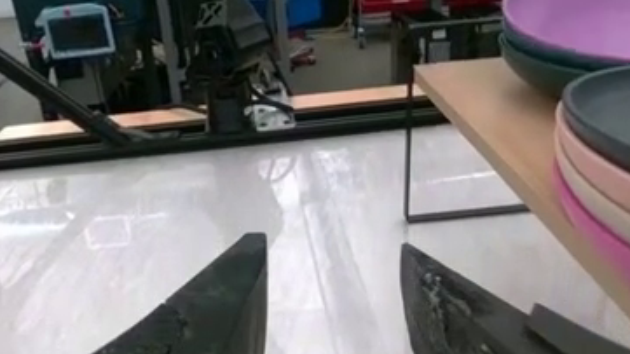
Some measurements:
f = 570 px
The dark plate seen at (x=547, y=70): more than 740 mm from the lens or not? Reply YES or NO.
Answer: NO
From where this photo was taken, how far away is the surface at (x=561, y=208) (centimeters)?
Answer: 24 cm
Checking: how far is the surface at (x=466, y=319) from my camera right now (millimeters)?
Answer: 77 mm
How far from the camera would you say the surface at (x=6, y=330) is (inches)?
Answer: 16 in
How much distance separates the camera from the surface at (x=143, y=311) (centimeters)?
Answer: 42 cm
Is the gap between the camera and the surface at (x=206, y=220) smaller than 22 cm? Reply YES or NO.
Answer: NO
